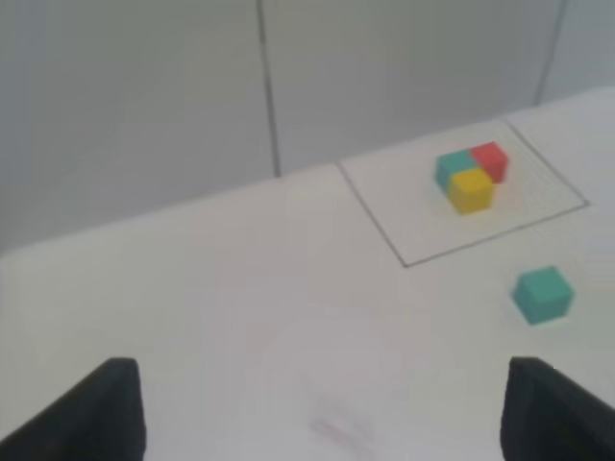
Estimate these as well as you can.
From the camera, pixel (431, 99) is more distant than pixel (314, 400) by 9.3 in.
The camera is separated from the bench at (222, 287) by 27.6 in.
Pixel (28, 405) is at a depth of 24.1 in.
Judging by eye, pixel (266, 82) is 28.1 in from the camera.
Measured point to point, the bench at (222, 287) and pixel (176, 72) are 10.0 in apart.
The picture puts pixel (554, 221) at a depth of 28.3 in.
